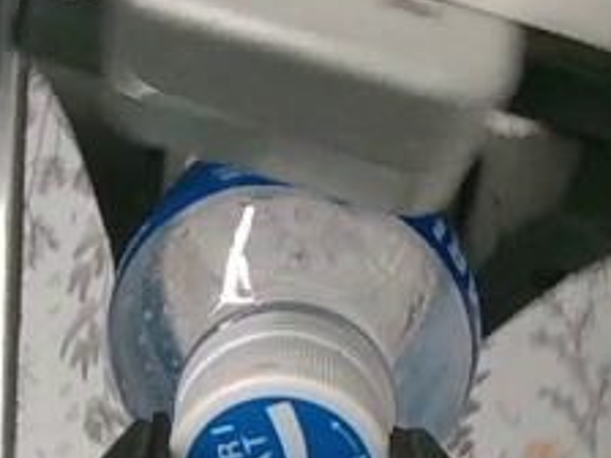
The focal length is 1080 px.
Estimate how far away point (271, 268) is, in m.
0.168
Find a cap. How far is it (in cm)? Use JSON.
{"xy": [285, 410], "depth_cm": 13.2}
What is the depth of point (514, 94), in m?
0.113
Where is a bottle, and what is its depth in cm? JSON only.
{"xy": [298, 325], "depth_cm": 14.4}
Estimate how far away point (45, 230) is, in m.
0.466
